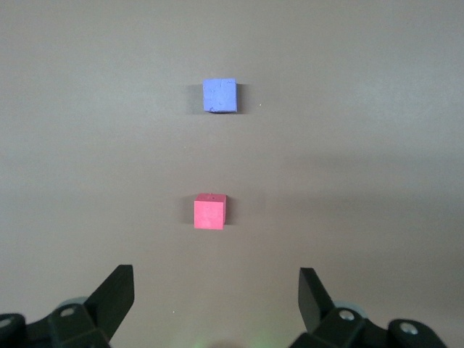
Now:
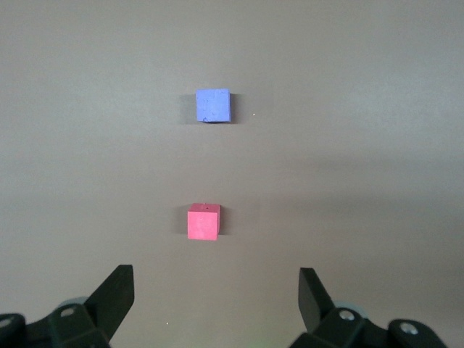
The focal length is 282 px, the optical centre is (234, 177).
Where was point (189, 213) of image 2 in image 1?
[196, 203]
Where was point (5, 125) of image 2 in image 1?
[14, 116]
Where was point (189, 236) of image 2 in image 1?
[195, 226]
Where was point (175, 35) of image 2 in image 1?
[181, 25]
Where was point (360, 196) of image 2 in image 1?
[366, 187]
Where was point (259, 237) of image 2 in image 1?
[264, 227]
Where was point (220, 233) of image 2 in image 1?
[226, 223]
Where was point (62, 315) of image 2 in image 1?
on the gripper
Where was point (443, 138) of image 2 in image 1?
[451, 128]
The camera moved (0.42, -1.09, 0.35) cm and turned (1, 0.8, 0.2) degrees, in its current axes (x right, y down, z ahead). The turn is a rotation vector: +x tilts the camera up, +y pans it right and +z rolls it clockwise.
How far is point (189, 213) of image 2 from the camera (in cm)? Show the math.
Match in image 1: (196, 203)
Lens distortion: small
Corrected for the turn = (196, 203) rotated by (-1, -0.8, -0.2) degrees = (192, 208)
Parallax in y = 208 - 213 = -5 px, too small to triangulate
Depth by eye: about 56.6 cm
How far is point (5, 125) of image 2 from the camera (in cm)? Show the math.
Match in image 1: (14, 116)
Lens distortion: small
Corrected for the turn = (14, 116) rotated by (-1, -0.8, -0.2) degrees = (8, 121)
Parallax in y = 121 - 125 = -4 px, too small to triangulate
Depth by eye: about 60.5 cm
